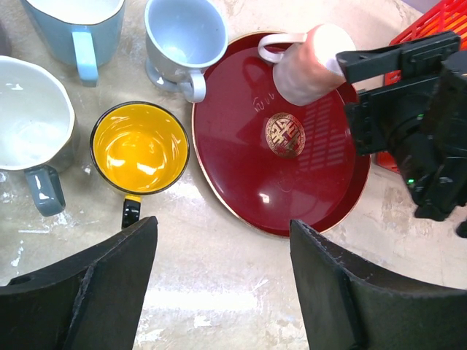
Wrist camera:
Q: Left or right: where is the plate at pixel x=279, y=160 relative to the jaws?
A: right
Q: From the fingertips, how far forward (along the gripper axis) is the yellow mug at pixel x=140, y=146?
A: about 159 mm
Q: Can you tell me the distance from the gripper's fingers to the light blue mug at pixel x=187, y=38?
A: about 268 mm
Q: hmm, the yellow mug at pixel x=140, y=146... left of my hand or right?
A: left
Q: Is the pale mug at pixel x=39, y=135 left or right of the gripper, and by how much?
A: left by 201 mm
Q: Report the distance the plate at pixel x=279, y=160 lies ahead of the fingertips along the gripper's heading.
A: about 216 mm
Q: Along the gripper's pointing direction, how far is the fingertip plane from the pale mug at pixel x=39, y=135?
A: about 153 mm
